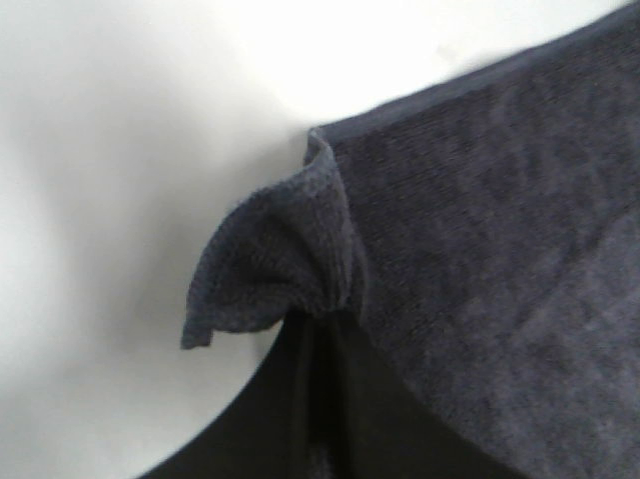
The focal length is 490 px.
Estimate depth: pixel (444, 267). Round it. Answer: Approximately 7 in.
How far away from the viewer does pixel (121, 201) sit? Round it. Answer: I'd estimate 5 in.
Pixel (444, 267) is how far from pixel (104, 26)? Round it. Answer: About 5 in apart.
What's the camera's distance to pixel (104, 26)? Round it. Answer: About 5 in from the camera.
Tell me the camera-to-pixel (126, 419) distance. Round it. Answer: It's 5 in away.
